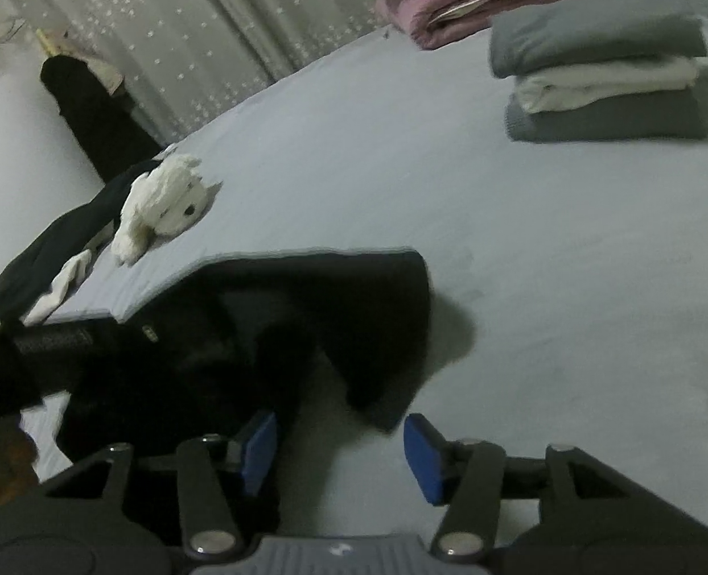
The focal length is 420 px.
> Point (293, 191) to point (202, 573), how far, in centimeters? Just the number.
53.4
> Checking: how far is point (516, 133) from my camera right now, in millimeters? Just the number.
380
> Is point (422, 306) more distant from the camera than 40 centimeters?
no
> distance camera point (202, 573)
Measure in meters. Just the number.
0.045
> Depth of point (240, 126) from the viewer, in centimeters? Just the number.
111.8
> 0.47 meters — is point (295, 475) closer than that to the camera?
yes
